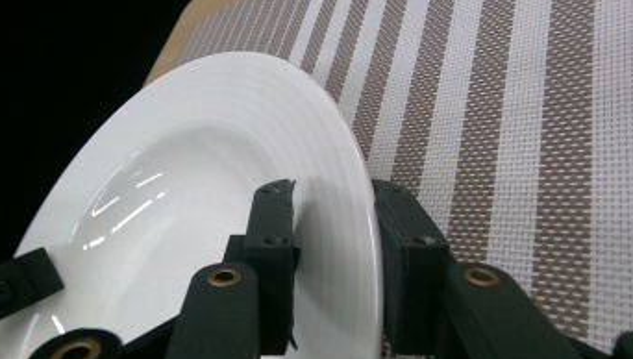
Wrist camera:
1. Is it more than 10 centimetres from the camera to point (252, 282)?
no
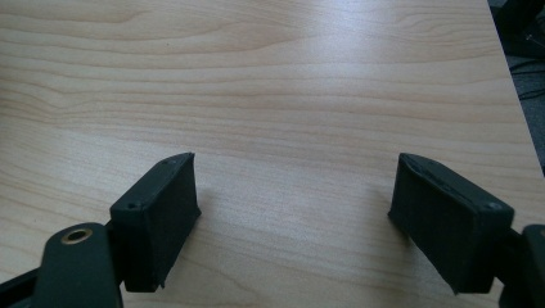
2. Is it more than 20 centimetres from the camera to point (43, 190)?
no
